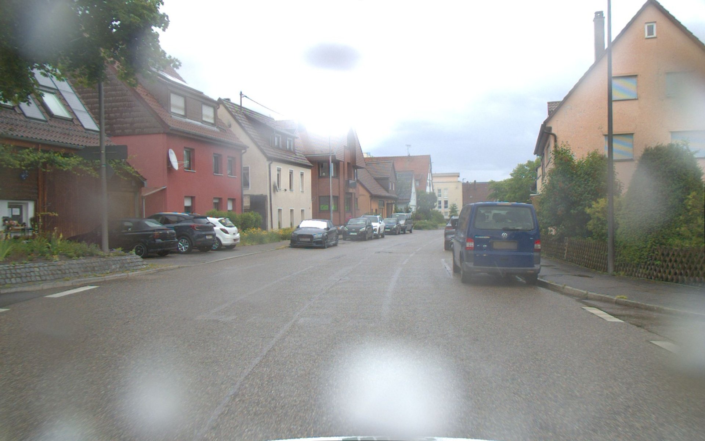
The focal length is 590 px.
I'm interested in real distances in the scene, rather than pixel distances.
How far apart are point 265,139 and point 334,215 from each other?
46.1ft

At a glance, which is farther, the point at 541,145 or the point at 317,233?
the point at 541,145

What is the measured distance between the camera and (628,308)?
10.9 m

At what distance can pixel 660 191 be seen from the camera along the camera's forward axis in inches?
544

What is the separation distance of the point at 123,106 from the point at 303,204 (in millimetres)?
19628

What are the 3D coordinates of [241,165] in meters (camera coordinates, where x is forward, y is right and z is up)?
(36.26, -7.14, 2.97)

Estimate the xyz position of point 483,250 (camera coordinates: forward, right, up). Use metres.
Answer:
(14.10, 2.98, -0.75)

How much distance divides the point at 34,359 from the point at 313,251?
20965mm

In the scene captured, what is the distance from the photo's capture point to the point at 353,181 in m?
60.8

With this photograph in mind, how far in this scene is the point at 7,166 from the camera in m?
19.0

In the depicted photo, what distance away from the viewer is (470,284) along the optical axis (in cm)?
1445

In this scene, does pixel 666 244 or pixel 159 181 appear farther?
pixel 159 181

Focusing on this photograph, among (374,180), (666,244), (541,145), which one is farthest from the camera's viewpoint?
(374,180)

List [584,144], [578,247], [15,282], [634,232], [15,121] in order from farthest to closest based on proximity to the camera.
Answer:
1. [584,144]
2. [15,121]
3. [578,247]
4. [634,232]
5. [15,282]

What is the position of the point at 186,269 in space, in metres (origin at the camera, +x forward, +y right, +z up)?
(17.23, -4.99, -1.44)

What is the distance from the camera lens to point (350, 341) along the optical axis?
7.56 meters

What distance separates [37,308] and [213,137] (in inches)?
928

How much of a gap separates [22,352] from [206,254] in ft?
57.4

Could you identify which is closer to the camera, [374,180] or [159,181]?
[159,181]

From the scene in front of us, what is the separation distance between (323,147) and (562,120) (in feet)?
99.5

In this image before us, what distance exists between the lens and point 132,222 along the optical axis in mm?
21366

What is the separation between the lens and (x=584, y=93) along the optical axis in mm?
27696

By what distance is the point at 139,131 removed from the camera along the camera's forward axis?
1139 inches
